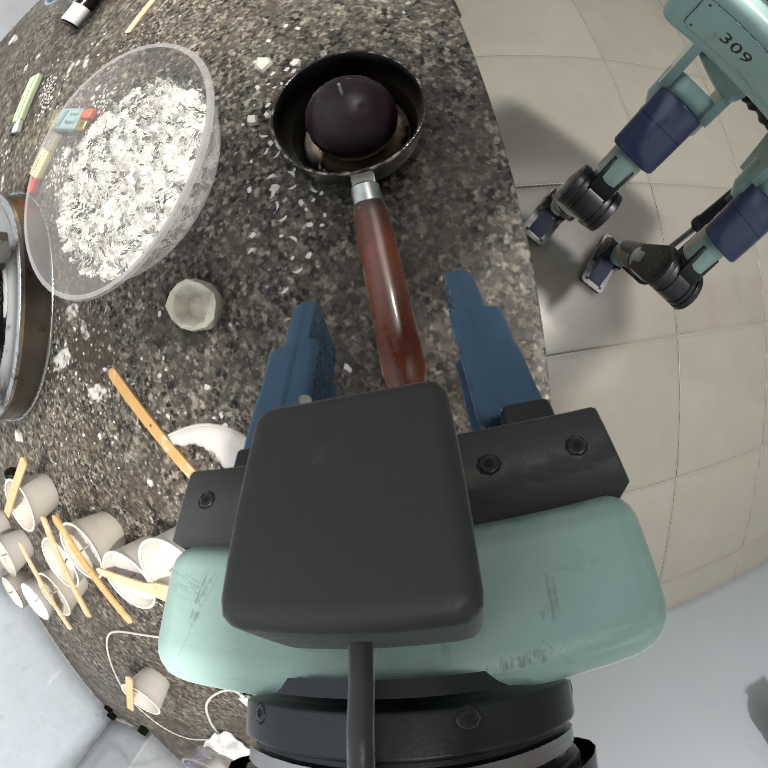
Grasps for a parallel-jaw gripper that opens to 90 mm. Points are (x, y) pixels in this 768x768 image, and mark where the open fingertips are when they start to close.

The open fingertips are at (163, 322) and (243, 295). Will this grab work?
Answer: Yes

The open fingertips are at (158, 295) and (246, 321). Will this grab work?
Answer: Yes

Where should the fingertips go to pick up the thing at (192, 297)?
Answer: [[197, 346], [203, 263]]

